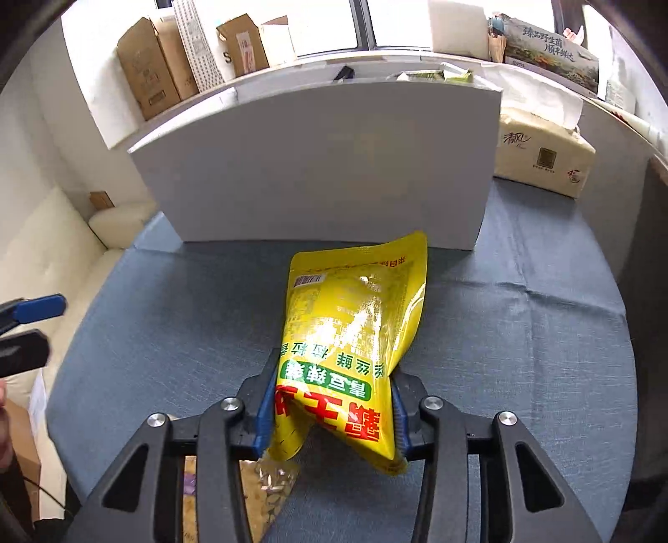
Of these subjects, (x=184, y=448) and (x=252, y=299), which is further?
(x=252, y=299)

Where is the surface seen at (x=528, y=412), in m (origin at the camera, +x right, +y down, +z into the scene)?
(0.111, 0.069, 0.098)

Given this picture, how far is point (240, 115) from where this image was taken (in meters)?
0.123

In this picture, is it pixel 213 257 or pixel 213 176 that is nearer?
pixel 213 176

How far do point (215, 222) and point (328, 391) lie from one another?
187mm

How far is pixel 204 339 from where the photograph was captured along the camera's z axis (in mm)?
166

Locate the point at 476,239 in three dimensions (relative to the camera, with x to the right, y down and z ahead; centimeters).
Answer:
(10.5, -3.6, 16.0)

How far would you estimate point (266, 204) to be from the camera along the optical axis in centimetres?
18.0

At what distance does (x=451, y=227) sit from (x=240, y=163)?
0.497ft

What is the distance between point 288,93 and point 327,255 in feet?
0.326

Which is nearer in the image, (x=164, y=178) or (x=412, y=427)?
(x=412, y=427)

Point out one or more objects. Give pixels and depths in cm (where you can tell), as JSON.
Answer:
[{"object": "tissue pack", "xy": [543, 155]}, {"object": "yellow bag", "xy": [355, 334], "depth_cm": 10.7}]

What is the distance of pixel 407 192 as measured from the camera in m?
0.146

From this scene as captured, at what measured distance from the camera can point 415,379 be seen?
94 mm

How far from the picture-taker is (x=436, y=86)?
0.087 m

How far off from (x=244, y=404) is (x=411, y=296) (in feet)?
0.271

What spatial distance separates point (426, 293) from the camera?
15.8 cm

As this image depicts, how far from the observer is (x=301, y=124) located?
0.124 meters
